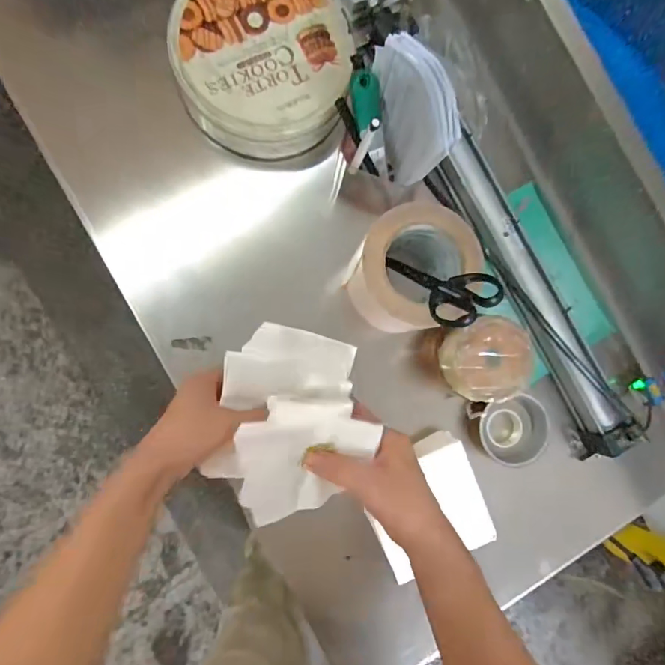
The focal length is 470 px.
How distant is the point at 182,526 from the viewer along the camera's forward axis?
1243 millimetres

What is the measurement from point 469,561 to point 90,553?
27.9 cm

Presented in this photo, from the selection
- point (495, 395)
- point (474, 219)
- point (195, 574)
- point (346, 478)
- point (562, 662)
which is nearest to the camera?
point (346, 478)

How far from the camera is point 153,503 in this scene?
0.36m

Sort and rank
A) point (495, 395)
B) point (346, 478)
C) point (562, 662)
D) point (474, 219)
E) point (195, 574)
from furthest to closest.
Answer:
point (562, 662) → point (195, 574) → point (474, 219) → point (495, 395) → point (346, 478)

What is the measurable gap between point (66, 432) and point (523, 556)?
1133 millimetres

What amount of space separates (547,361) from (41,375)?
1.21 metres

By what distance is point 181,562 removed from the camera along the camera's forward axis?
4.027 ft

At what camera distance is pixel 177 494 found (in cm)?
124.8

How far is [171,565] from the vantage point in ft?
4.01

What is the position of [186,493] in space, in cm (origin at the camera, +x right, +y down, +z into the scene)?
(-38.8, 43.0, 125.0)

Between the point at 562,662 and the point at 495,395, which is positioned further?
the point at 562,662

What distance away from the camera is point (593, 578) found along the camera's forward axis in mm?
1347

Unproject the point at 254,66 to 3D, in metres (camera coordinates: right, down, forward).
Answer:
(-0.078, -0.269, 0.475)

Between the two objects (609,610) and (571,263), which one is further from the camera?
(609,610)

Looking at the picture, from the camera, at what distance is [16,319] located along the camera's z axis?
1.23m

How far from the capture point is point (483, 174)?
521mm

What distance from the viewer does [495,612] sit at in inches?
13.60

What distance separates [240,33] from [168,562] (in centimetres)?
121.8

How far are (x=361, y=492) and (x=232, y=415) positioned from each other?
0.429 ft

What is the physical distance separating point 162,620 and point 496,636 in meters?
1.15

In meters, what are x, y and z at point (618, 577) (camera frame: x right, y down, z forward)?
(0.817, 0.699, 1.312)
